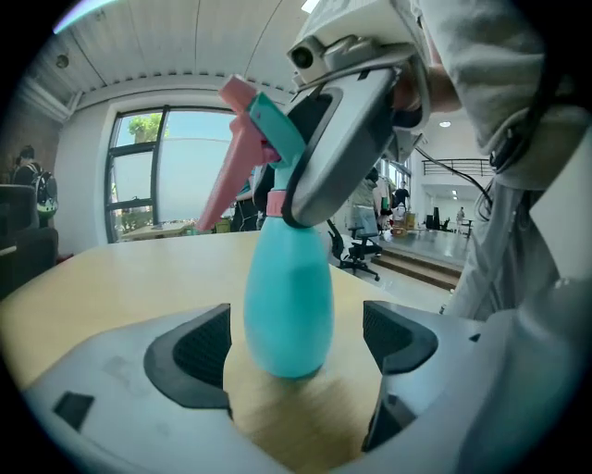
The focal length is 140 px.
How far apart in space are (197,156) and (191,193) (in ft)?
1.927

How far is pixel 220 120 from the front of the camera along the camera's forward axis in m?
1.725

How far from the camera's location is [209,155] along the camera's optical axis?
1.785 metres

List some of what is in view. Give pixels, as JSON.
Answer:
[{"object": "teal spray bottle", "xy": [289, 296]}, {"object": "counter", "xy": [120, 278]}]

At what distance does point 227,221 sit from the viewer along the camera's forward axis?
199.4 centimetres

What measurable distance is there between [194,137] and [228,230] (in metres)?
1.588

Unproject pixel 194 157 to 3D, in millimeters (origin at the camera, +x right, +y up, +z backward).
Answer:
(-1604, 1213, -1680)

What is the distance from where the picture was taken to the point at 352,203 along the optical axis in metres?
2.439

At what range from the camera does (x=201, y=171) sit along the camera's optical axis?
5.841 ft

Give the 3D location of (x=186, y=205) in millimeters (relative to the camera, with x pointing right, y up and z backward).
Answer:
(-1718, 485, -1762)

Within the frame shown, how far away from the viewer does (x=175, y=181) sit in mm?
1606

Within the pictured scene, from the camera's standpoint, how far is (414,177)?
18.340ft

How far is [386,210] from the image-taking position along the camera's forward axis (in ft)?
9.923
